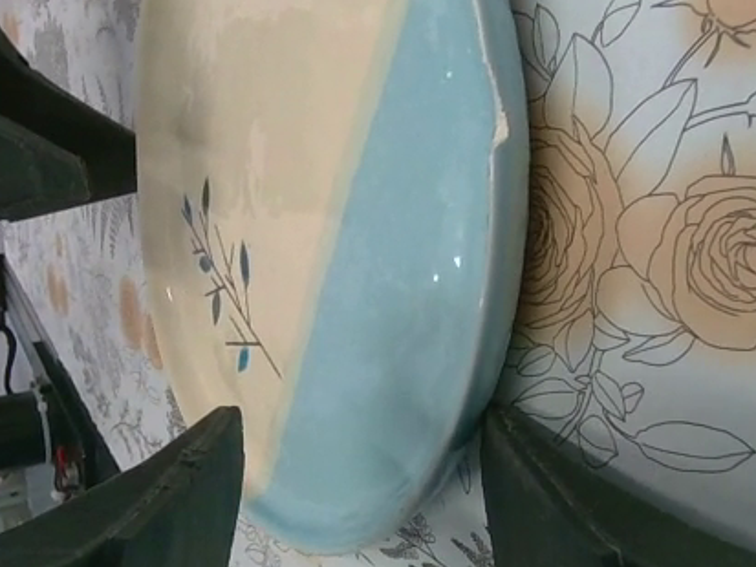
lateral correction for the plate seen at (334, 103) ... 7 millimeters left.
distance camera to the plate seen at (334, 103) ... 174 millimeters.
